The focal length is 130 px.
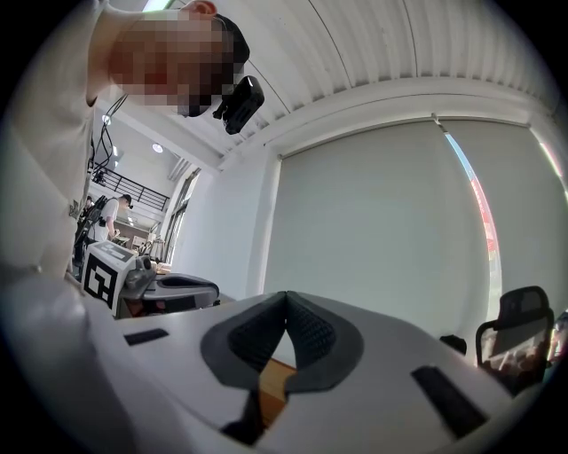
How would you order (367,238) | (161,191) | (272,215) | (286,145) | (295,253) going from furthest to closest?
(161,191)
(286,145)
(272,215)
(295,253)
(367,238)

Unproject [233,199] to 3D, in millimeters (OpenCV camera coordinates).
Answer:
(-631, -342, 1569)

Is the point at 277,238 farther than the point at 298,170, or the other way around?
the point at 298,170

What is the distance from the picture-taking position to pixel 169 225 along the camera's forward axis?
5014 mm

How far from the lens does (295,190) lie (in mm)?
1323

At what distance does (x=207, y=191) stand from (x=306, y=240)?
2.154 m

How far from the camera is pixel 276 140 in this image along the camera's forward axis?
147.7 centimetres

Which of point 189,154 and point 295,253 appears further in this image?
point 189,154

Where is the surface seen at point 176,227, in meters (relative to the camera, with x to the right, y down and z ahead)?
(-4.091, 0.021, 4.226)

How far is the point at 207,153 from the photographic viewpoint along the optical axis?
195.6 cm

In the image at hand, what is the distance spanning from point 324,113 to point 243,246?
1572 mm

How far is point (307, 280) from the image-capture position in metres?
0.981

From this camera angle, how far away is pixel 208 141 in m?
1.813

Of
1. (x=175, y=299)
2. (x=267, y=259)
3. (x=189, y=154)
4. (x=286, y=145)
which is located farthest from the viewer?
(x=189, y=154)

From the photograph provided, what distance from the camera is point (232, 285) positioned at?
43.95 inches

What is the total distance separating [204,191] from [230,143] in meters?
1.074

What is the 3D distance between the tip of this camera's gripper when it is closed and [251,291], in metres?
1.105

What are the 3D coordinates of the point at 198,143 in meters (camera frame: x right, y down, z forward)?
(-1.463, -1.412, 1.812)

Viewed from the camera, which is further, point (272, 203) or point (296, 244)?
point (272, 203)

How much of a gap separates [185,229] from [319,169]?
2.695m

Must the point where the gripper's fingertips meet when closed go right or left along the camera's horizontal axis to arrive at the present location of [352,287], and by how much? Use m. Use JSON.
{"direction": "right", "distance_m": 0.460}

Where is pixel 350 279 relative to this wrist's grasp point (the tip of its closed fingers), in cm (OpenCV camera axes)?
(44.7, 30.7, 71.9)

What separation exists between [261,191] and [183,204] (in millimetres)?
4848

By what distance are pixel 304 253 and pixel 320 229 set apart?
232mm

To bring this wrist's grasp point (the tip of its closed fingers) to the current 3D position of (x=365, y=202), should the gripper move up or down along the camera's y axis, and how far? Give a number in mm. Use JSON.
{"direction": "up", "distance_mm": 237}

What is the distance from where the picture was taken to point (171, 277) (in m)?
0.170

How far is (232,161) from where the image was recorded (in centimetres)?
194.4
